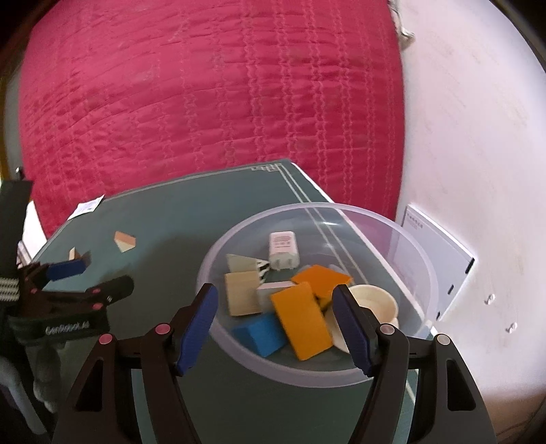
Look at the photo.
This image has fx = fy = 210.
Horizontally in the image, the blue block seen at (262, 335) is, relative to the bowl seen at (357, 241), to the left.
toward the blue block seen at (262, 335), the camera-relative depth direction for the white charger: closer
the on-screen vertical direction for getting the white charger to the blue block seen at (262, 335) is down
The translation of the bowl seen at (357, 241) that puts it where the white charger seen at (283, 255) is, in camera coordinates, is 98 mm to the left, 12 mm down and 41 mm back.
